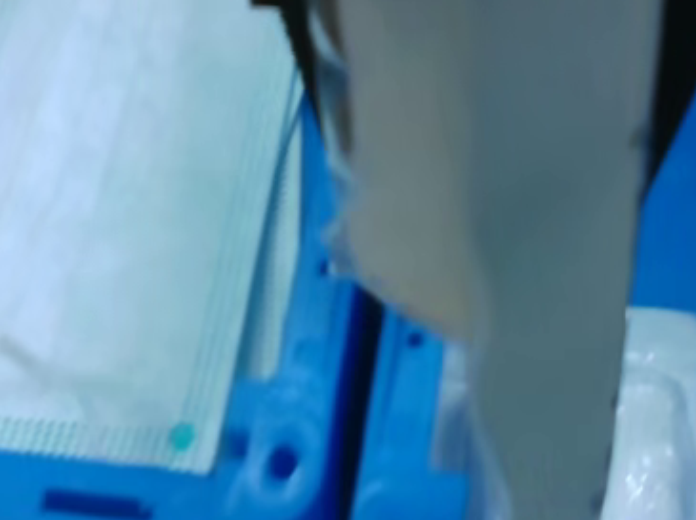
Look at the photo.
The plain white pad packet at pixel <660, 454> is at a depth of 291 mm.
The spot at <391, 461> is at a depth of 189 mm.
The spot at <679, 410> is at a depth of 301 mm.
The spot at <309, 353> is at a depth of 201 mm.
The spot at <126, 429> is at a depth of 301 mm.
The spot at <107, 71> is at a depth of 359 mm.
